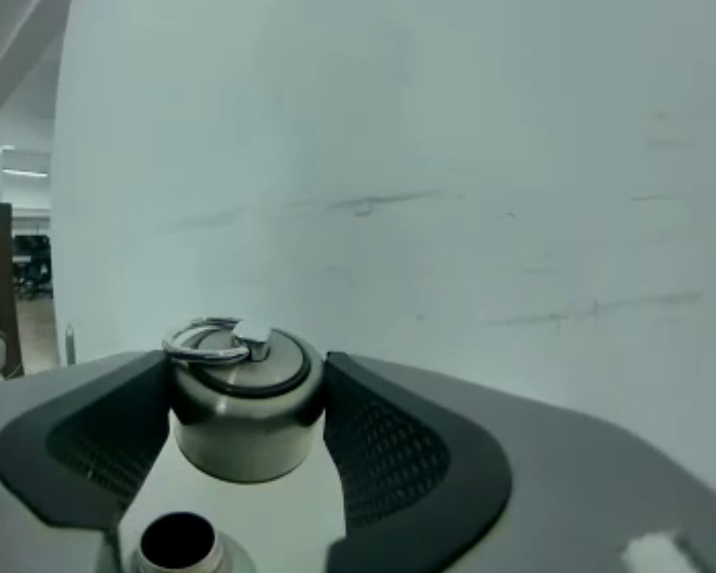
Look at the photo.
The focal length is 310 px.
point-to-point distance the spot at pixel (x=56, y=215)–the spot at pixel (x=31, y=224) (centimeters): 472.2
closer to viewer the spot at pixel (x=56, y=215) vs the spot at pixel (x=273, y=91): spot at pixel (x=273, y=91)
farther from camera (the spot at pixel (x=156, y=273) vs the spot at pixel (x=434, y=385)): spot at pixel (x=156, y=273)
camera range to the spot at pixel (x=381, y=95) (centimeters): 35.1
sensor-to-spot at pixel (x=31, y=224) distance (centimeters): 298.0
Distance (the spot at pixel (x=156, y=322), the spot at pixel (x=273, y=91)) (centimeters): 48.4
